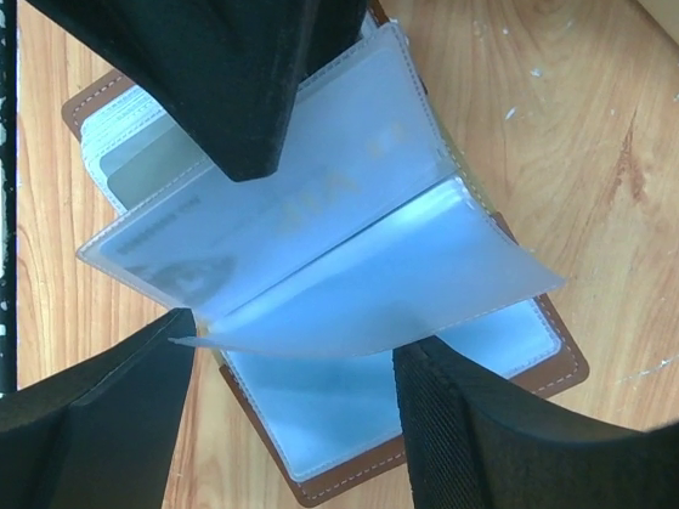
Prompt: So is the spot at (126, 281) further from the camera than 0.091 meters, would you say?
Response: Yes.

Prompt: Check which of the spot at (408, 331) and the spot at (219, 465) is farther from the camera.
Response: The spot at (219, 465).

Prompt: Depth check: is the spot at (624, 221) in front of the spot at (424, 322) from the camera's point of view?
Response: No.

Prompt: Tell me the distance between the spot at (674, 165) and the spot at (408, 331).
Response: 0.113 meters.

